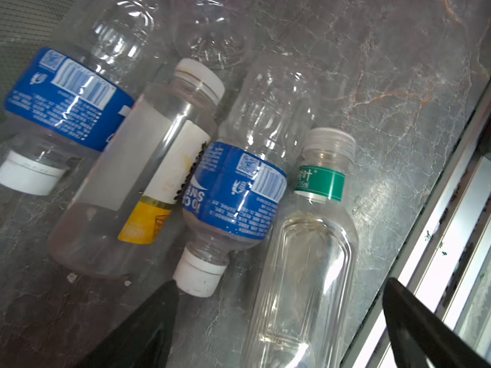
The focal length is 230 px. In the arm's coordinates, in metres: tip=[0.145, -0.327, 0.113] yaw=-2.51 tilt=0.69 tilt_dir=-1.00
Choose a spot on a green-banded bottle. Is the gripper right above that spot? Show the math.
Green-banded bottle: at (309, 248)
Where the gripper would land: (272, 254)
Offset right in the image ≈ 0.023 m
Offset up in the image ≈ 0.011 m
Image right, in the arm's axes = (cos(yaw), sin(yaw)) = (cos(-2.51), sin(-2.51)) = (-0.807, -0.590)
Image up, in the arm's axes = (-sin(yaw), cos(yaw)) = (0.590, -0.807)
Move = offset right · image right + offset up · image up = 0.023 · (-0.807, -0.590) + 0.011 · (0.590, -0.807) = (-0.012, -0.022) m
Goal = tip + move = (0.145, -0.327) + (-0.012, -0.022) = (0.133, -0.349) m
Distance to move = √((-0.012)² + (-0.022)²) = 0.025 m
Lined up (within 0.02 m)? 0.025 ≥ 0.02, so no
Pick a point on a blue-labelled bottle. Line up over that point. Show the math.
Blue-labelled bottle: at (235, 192)
Where the gripper would land: (272, 254)
Offset right in the image ≈ -0.024 m
Offset up in the image ≈ 0.044 m
Image right, in the arm's axes = (cos(yaw), sin(yaw)) = (cos(-2.51), sin(-2.51)) = (-0.807, -0.590)
Image up, in the arm's axes = (-sin(yaw), cos(yaw)) = (0.590, -0.807)
Move = offset right · image right + offset up · image up = -0.024 · (-0.807, -0.590) + 0.044 · (0.590, -0.807) = (0.045, -0.021) m
Goal = tip + move = (0.145, -0.327) + (0.045, -0.021) = (0.190, -0.348) m
Distance to move = √(0.045² + (-0.021)²) = 0.050 m
Lined up to begin with (within 0.02 m)? 0.050 ≥ 0.02, so no
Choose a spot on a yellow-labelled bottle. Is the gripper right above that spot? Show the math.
Yellow-labelled bottle: at (139, 177)
Where the gripper would land: (272, 254)
Offset right in the image ≈ -0.088 m
Offset up in the image ≈ 0.053 m
Image right, in the arm's axes = (cos(yaw), sin(yaw)) = (cos(-2.51), sin(-2.51)) = (-0.807, -0.590)
Image up, in the arm's axes = (-sin(yaw), cos(yaw)) = (0.590, -0.807)
Move = offset right · image right + offset up · image up = -0.088 · (-0.807, -0.590) + 0.053 · (0.590, -0.807) = (0.102, 0.009) m
Goal = tip + move = (0.145, -0.327) + (0.102, 0.009) = (0.247, -0.318) m
Distance to move = √(0.102² + 0.009²) = 0.102 m
Lined up (within 0.02 m)? 0.102 ≥ 0.02, so no
